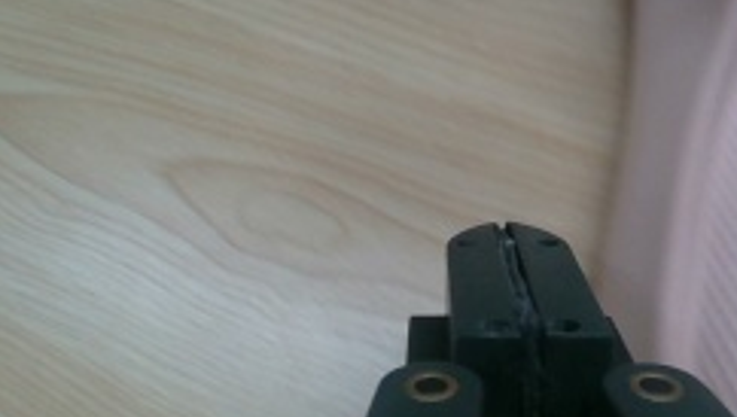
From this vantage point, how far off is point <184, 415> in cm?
~12.6 cm
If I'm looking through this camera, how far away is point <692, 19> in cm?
~16.6 cm
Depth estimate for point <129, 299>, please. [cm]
~14.0 cm
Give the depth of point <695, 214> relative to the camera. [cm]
~13.9 cm
